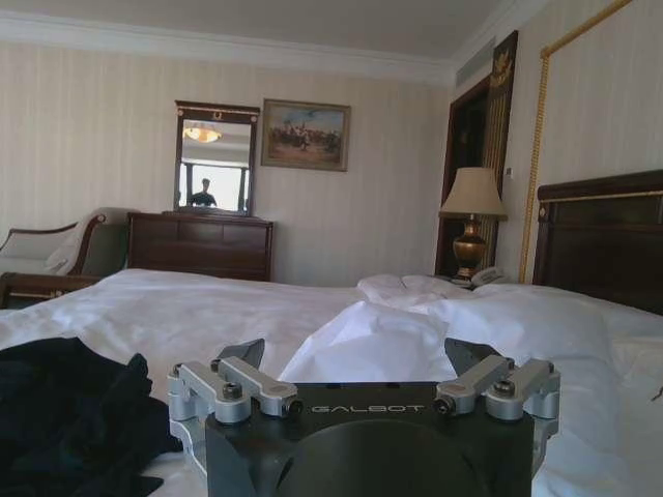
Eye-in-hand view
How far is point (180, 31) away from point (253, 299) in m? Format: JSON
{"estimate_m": 3.20}
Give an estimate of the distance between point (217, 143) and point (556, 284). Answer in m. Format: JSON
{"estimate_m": 2.95}
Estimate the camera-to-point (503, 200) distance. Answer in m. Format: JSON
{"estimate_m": 2.70}
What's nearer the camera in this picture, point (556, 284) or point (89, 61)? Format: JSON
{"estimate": "point (556, 284)"}
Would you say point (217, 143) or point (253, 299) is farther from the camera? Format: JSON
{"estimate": "point (217, 143)"}
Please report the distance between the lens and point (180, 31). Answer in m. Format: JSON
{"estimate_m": 3.56}
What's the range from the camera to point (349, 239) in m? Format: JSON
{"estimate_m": 3.89}
